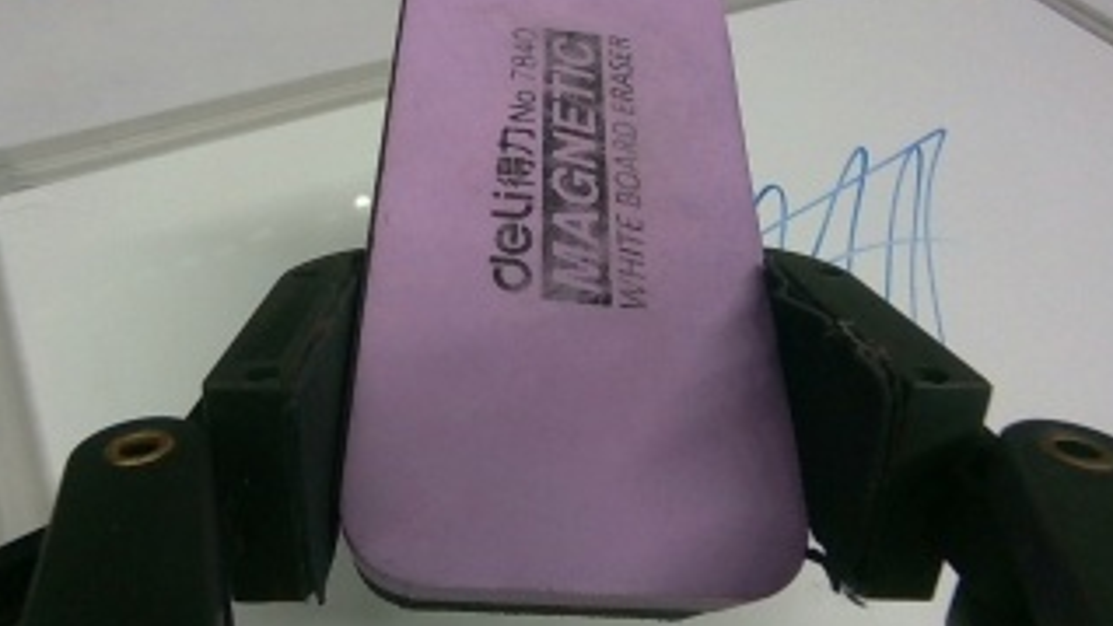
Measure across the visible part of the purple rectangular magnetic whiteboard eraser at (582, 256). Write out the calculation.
Real span ~ 5.0 cm
Opposite edges: (374, 246), (762, 266)
Apparent span = sqrt((762 - 374)**2 + (266 - 246)**2) = 389 px
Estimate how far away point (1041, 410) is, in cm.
19.9
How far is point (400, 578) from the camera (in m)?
0.077
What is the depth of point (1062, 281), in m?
0.230
